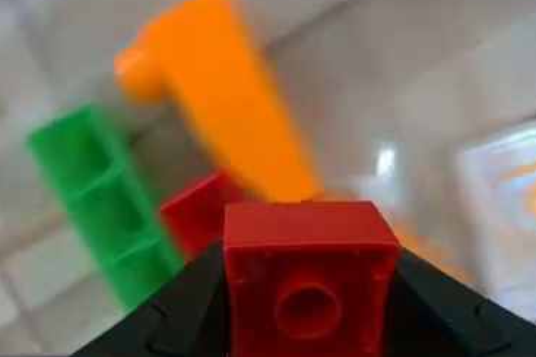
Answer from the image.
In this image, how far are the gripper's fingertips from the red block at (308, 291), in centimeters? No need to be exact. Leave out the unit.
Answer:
2
